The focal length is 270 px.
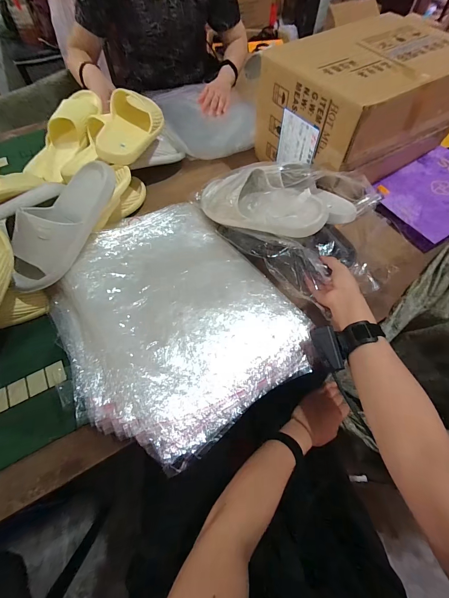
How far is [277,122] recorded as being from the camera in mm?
622

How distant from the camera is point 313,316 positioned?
534mm

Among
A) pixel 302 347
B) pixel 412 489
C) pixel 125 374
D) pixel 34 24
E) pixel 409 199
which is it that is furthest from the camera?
pixel 34 24

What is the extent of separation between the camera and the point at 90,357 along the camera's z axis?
0.428 m

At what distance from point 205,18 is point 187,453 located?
1188 mm

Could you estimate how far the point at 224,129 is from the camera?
2.423ft

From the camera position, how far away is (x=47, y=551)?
784 mm

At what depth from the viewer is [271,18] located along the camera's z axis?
6.053 feet

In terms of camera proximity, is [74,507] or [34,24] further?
[34,24]

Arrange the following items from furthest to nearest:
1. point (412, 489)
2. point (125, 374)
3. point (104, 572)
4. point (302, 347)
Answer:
point (104, 572) > point (302, 347) > point (125, 374) > point (412, 489)

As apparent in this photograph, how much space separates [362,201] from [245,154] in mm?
338

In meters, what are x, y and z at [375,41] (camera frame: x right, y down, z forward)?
(0.316, -0.538, 0.569)

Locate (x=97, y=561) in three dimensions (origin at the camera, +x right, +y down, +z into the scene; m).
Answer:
(-0.371, 0.767, 0.795)

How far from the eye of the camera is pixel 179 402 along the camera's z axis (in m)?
0.384

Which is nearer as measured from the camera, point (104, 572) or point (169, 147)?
point (169, 147)

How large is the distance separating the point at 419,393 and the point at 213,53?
3.834 feet

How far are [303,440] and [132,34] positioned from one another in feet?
3.910

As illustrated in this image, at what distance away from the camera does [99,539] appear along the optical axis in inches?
32.08

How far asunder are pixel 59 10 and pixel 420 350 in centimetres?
225.7

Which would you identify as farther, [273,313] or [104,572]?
[104,572]

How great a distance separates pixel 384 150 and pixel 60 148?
727 millimetres

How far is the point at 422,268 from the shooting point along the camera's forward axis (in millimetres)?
566

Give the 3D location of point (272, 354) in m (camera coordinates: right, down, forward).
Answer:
(0.078, 0.091, 0.446)
